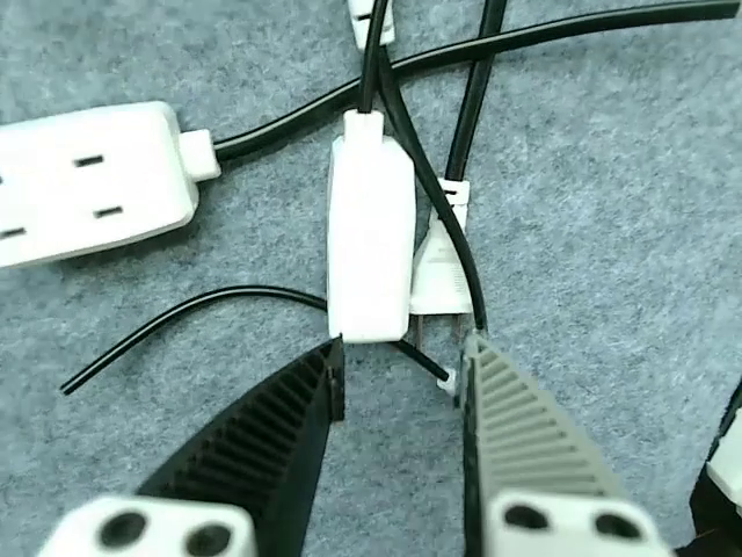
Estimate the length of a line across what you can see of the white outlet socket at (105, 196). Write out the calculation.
Actual size: about 3.1 cm
Endpoints: (89, 109), (115, 246)
Apparent size = sqrt((115 - 89)^2 + (246 - 109)^2) = 139 px
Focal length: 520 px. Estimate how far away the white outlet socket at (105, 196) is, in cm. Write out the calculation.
Distance = focal length * actual size / apparent size = 520 * 3.1 / 139 = 11.6 cm
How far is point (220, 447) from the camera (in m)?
0.09
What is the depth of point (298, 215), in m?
0.15
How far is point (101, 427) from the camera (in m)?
0.17
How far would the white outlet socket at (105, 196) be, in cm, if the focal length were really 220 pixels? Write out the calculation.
Distance = focal length * actual size / apparent size = 220 * 3.1 / 139 = 4.9 cm
